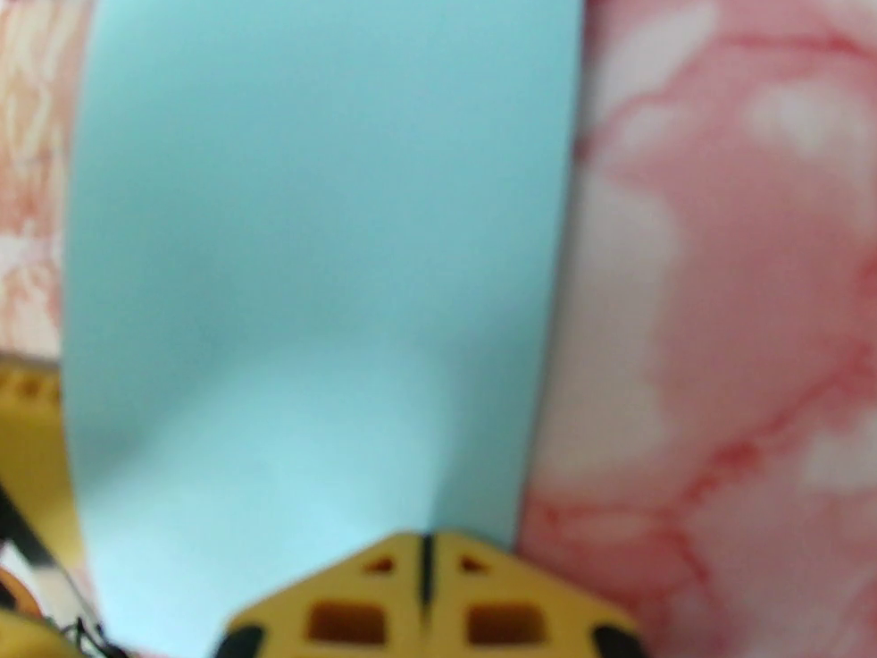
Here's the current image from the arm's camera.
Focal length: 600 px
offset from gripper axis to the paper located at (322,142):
left by 1.7 centimeters / up by 6.6 centimeters
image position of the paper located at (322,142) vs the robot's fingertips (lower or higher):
higher
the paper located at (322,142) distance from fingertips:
7.0 centimeters
